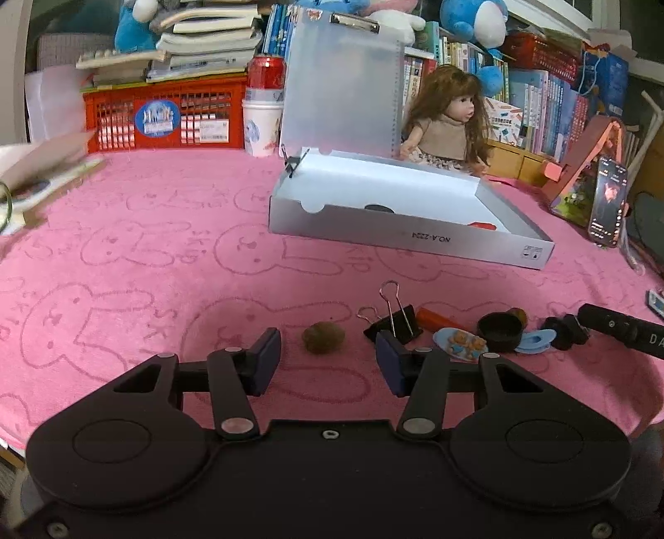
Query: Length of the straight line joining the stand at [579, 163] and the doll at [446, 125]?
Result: 0.291 m or so.
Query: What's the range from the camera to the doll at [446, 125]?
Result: 0.518 m.
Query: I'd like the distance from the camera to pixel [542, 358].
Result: It's roughly 0.180 m from the lens.
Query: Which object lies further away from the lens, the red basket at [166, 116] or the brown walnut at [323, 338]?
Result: That would be the red basket.
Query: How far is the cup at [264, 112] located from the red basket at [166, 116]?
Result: Close to 0.220 m.
